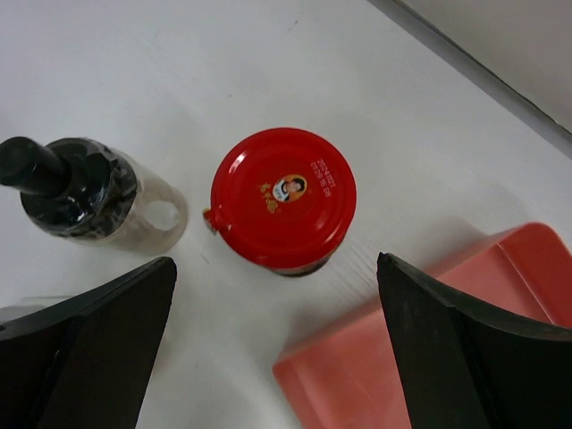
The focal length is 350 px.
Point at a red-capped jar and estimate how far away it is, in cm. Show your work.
Position in the image: (282, 209)
Opposite edges: (220, 166), (347, 230)
Apparent size = sqrt((347 - 220)^2 + (230 - 166)^2) = 142 px
Real size: about 6.4 cm
Depth = focal length * real size / apparent size = 350 * 6.4 / 142 = 15.8 cm
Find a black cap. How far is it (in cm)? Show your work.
Position in the image: (30, 169)
Opposite edges: (23, 192), (41, 146)
Apparent size = sqrt((41 - 23)^2 + (192 - 146)^2) = 49 px
Real size: about 2.4 cm
Depth = focal length * real size / apparent size = 350 * 2.4 / 49 = 17.1 cm
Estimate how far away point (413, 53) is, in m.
0.32
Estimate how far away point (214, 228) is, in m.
0.16
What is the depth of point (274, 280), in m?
0.28
